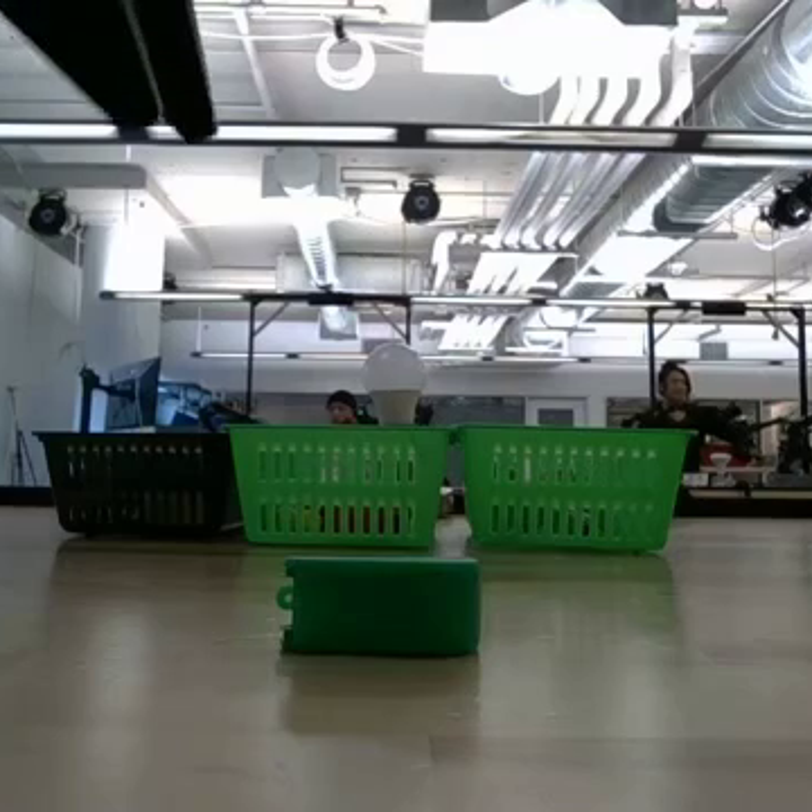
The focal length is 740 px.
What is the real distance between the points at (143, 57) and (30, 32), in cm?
2.5
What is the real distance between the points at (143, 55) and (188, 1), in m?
0.078
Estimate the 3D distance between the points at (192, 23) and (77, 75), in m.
0.076
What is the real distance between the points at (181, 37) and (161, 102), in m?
0.068
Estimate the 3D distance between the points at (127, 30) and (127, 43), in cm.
0.3
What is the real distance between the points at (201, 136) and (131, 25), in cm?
6.8
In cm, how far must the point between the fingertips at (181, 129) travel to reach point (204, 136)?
2.8
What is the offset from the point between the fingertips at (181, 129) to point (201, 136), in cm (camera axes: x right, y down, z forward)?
-0.1, -0.8, 2.7
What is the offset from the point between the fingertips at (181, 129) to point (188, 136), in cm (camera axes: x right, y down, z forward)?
-0.5, -0.8, 2.7
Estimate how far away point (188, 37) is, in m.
0.230
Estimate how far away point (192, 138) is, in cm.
23.6
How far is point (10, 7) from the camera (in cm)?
16.4
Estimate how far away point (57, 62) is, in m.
0.170
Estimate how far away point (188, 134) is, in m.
0.236
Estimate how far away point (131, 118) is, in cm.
17.8
